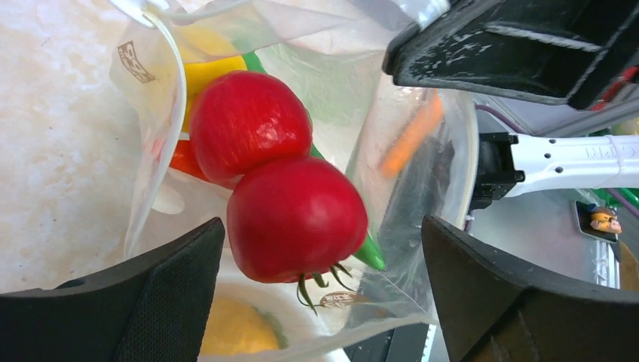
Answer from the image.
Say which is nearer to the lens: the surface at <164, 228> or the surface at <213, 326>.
the surface at <213, 326>
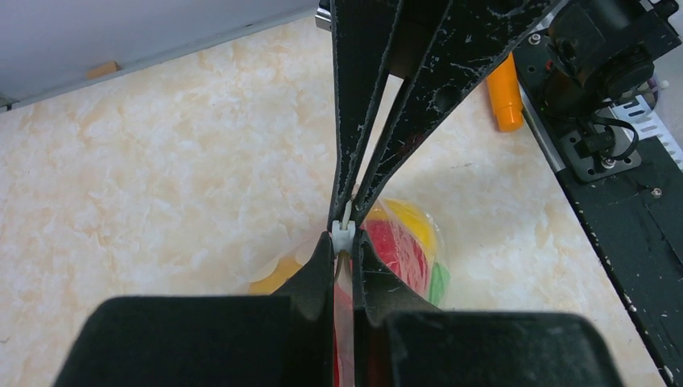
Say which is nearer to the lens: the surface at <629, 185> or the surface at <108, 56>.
the surface at <629, 185>
